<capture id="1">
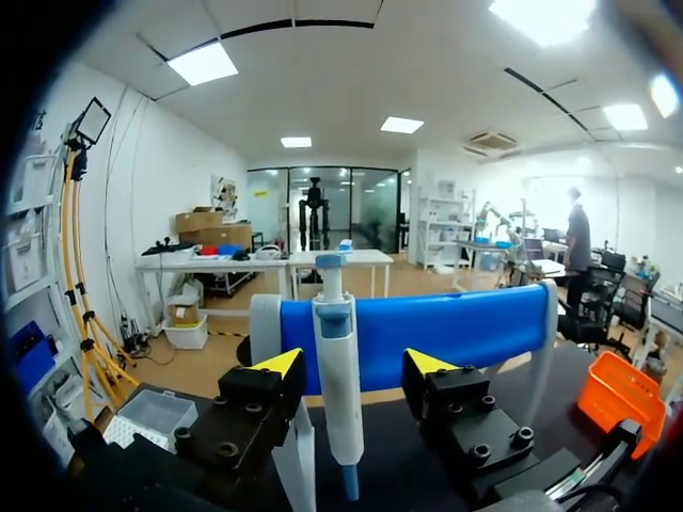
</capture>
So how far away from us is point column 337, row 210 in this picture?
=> 5.70 m
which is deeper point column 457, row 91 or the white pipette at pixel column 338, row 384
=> point column 457, row 91
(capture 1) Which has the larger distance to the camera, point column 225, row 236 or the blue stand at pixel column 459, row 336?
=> point column 225, row 236
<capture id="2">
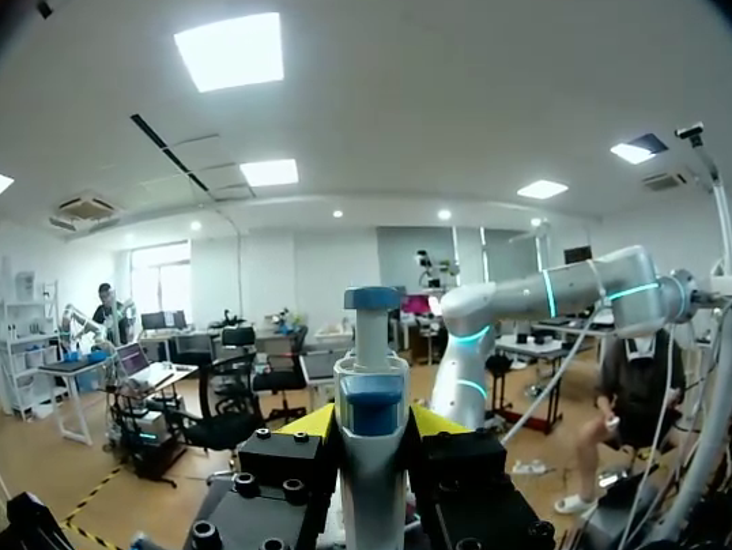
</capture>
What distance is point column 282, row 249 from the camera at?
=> 5.20 m
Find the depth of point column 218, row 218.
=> 3.94 m
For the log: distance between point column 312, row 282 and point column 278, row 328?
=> 1.48 m
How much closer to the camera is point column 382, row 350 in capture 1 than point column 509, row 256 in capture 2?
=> 5.92 m
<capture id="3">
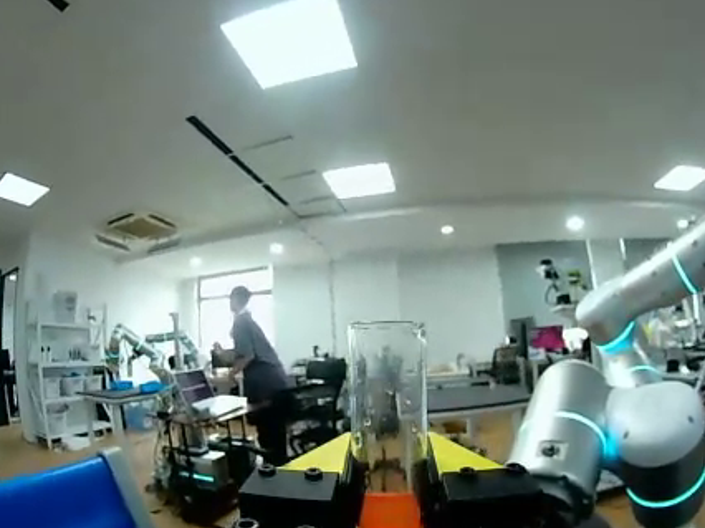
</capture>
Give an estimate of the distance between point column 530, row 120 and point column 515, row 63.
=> 0.68 m
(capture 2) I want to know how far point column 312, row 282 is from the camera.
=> 5.27 m
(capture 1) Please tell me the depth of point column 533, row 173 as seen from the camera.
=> 3.92 m
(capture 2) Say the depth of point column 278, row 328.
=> 3.95 m
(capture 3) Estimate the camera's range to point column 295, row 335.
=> 5.31 m
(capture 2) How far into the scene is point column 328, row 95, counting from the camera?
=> 1.80 m
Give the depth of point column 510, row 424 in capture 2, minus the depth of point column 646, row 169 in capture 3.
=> -0.58 m
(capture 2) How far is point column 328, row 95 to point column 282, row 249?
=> 3.72 m
